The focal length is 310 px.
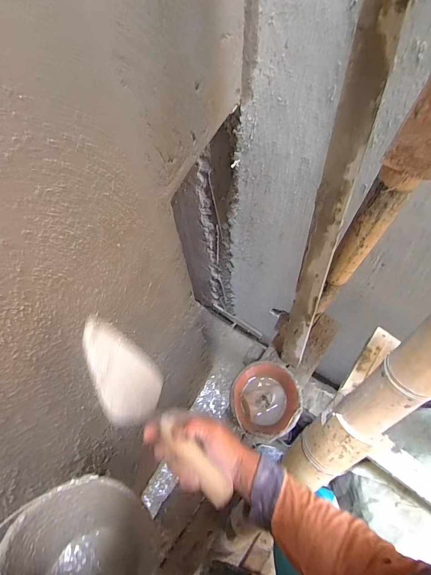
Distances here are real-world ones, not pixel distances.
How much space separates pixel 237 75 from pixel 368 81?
1.766ft

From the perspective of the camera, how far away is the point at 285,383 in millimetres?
1123

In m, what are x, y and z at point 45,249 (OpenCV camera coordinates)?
(-0.326, -0.074, 0.605)

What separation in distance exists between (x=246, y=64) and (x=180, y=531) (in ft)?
4.98

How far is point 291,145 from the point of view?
1134mm

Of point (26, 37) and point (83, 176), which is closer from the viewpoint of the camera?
point (26, 37)

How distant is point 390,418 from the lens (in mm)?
443

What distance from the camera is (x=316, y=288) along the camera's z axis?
96.1cm

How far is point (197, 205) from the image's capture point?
72.24 inches

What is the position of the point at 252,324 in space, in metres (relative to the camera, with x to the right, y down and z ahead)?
(0.333, 0.338, 2.868)

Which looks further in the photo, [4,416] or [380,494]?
[380,494]

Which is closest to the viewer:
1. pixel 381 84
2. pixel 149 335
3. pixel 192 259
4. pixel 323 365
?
pixel 381 84

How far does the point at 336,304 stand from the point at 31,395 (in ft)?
4.95

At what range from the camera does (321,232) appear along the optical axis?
838 millimetres

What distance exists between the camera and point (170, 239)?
41.89 inches

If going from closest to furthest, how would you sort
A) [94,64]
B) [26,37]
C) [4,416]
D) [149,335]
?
[26,37]
[94,64]
[4,416]
[149,335]

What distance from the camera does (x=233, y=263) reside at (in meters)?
2.16

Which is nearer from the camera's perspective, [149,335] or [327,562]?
[327,562]

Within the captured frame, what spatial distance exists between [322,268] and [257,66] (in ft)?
2.17

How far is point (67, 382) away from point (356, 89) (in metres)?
0.97

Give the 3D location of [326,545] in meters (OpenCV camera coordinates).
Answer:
(0.129, 0.299, 0.365)

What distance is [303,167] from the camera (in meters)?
1.17

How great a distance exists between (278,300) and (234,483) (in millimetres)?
1743
